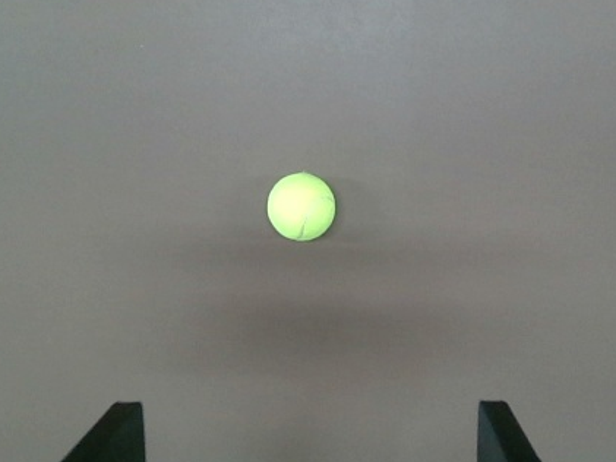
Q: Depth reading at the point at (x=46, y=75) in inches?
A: 22.6 inches
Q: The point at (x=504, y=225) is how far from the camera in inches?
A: 22.6 inches
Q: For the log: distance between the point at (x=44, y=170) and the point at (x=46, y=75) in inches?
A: 3.8 inches
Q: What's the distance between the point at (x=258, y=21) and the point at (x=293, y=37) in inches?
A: 1.5 inches
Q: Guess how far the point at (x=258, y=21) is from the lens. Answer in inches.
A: 21.4 inches
